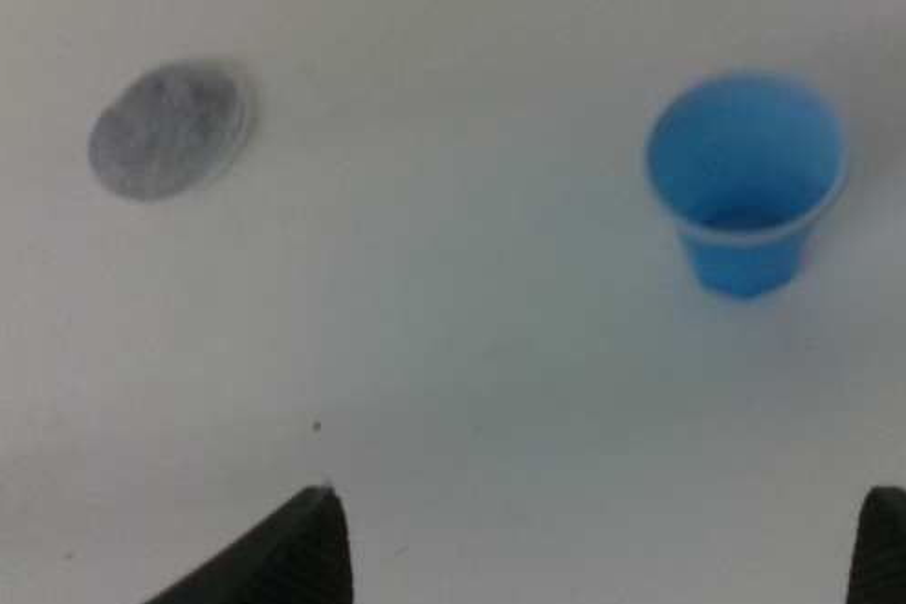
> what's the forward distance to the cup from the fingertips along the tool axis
Approx. 22.7 cm
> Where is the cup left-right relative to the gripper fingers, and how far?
6.8 cm right
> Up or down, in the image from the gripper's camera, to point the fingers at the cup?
Up
